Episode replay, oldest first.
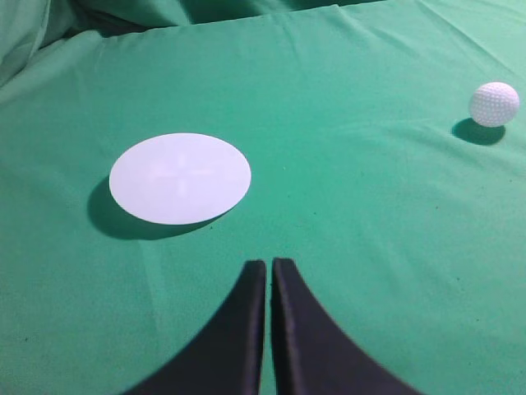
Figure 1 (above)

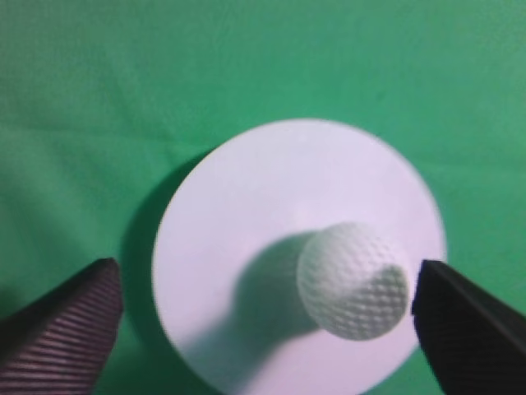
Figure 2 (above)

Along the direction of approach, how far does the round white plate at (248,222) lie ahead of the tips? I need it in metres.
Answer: About 0.053 meters.
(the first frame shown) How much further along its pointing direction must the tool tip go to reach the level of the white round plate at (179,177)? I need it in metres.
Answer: Around 0.224 meters forward.
